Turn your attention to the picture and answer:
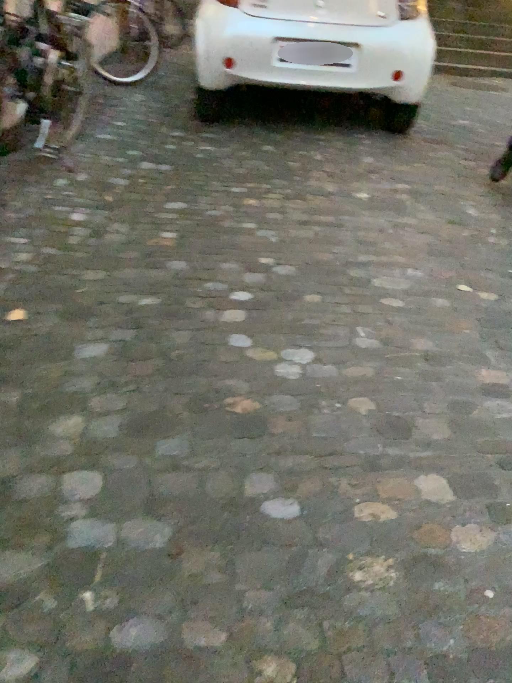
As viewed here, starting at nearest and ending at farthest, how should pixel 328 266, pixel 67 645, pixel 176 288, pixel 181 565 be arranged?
pixel 67 645
pixel 181 565
pixel 176 288
pixel 328 266

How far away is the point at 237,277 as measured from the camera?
7.69 ft

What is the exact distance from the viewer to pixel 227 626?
113 cm

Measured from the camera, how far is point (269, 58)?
383cm

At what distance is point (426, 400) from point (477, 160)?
113 inches

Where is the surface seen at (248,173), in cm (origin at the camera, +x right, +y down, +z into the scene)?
(-4, -98, 345)

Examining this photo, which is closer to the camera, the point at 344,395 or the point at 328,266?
the point at 344,395

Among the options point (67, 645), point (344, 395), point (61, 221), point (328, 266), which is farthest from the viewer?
point (61, 221)

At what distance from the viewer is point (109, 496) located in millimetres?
1385

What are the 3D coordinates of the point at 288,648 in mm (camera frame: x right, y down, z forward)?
(65, 615, 1106)

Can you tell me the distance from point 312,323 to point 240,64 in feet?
8.30

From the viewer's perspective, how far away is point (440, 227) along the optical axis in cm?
293

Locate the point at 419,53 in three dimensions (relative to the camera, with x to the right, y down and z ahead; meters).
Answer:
(1.11, -1.90, 3.83)

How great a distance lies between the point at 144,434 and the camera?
5.14 feet

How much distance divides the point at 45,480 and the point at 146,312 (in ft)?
2.68

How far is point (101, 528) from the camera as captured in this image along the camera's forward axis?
131cm

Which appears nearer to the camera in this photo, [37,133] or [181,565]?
[181,565]

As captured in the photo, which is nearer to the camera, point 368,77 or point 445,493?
point 445,493

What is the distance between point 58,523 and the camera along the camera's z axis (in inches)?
51.7

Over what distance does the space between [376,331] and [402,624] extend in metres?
1.10

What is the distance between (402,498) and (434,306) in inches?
40.0

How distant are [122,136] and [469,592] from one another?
3635 millimetres

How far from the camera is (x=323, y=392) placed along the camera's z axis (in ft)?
5.76
